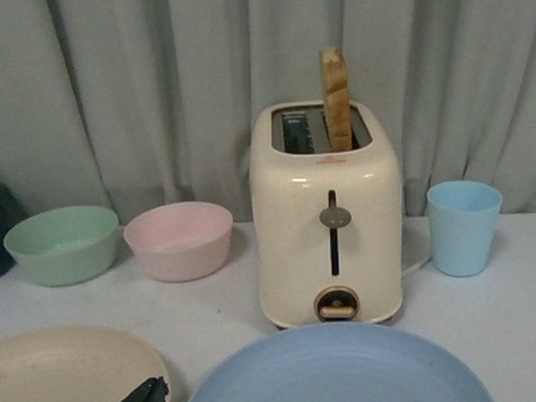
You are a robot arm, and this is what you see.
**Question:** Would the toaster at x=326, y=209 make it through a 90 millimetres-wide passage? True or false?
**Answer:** false

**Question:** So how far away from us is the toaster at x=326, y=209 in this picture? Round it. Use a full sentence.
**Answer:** The depth of the toaster at x=326, y=209 is 44 centimetres.

